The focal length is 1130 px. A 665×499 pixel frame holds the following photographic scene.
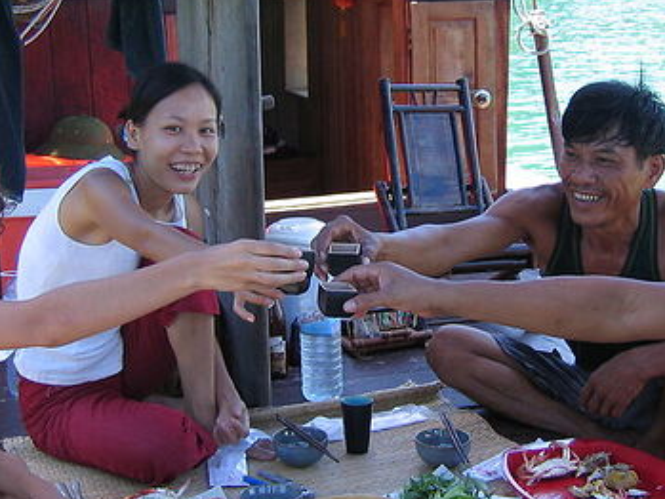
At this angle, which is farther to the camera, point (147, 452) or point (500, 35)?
point (500, 35)

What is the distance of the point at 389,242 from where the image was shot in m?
3.64

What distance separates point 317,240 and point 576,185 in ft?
2.75

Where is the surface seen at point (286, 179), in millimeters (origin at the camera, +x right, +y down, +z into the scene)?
(-347, -534, 8698)

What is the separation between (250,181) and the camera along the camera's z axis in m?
3.97

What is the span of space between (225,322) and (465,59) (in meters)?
3.47

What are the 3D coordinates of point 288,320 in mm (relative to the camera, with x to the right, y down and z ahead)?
(-185, 305, 4920)

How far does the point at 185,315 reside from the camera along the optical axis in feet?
11.7

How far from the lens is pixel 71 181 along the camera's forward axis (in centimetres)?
352

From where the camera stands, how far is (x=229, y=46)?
3.85m

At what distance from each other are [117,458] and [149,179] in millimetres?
847

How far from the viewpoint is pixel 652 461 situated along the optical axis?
322 cm

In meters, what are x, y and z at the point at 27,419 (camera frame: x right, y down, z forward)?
(-0.96, 0.54, 3.71)

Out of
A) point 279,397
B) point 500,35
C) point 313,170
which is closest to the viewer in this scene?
point 279,397

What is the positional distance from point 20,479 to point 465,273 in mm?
2900

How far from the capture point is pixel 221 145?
155 inches

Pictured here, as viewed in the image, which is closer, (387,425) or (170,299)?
(170,299)

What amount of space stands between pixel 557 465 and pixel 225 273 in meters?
1.26

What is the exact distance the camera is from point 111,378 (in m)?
3.68

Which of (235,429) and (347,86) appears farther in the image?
(347,86)

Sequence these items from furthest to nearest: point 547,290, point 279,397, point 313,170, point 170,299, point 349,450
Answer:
point 313,170, point 279,397, point 349,450, point 547,290, point 170,299

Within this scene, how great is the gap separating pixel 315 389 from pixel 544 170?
14.6 metres

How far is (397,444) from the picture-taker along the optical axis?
367 cm
